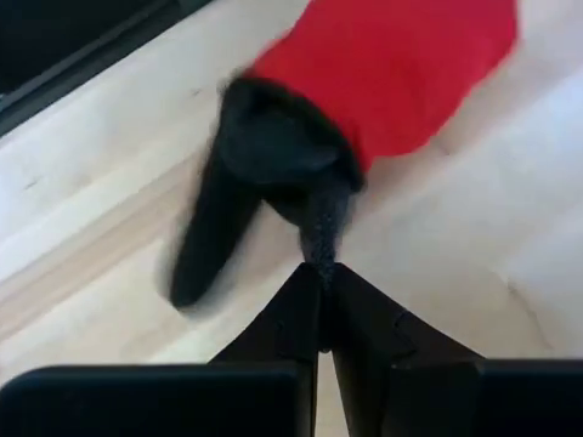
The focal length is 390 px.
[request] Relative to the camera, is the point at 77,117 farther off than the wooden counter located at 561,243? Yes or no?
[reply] Yes.
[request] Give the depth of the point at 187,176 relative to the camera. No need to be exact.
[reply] Along the camera's viewing axis, the point at 187,176 is 186 millimetres out.
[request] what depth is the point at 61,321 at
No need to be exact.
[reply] The point at 61,321 has a depth from the camera of 176 millimetres.
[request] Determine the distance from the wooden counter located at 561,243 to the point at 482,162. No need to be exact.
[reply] Straight-line distance, the wooden counter located at 561,243 to the point at 482,162: 46 millimetres.
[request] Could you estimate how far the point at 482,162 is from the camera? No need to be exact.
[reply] From where the picture was taken, the point at 482,162 is about 172 millimetres away.
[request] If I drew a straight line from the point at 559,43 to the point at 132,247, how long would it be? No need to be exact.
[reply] A straight line from the point at 559,43 to the point at 132,247 would be 219 millimetres long.
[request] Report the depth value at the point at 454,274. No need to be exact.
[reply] The point at 454,274 has a depth from the camera of 162 millimetres.
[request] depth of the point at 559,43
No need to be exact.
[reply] The point at 559,43 sits 181 millimetres from the camera.
